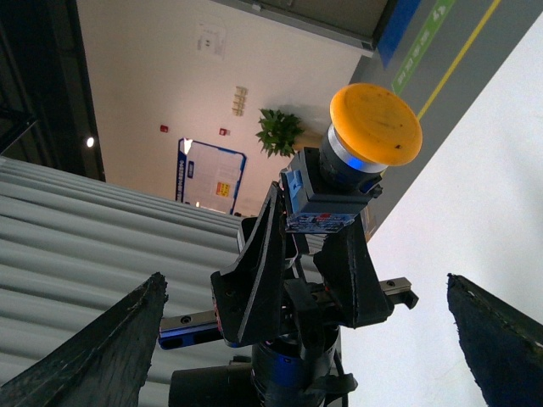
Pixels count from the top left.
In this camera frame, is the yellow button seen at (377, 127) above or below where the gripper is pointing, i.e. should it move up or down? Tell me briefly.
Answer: Shift up, then it points at the yellow button seen at (377, 127).
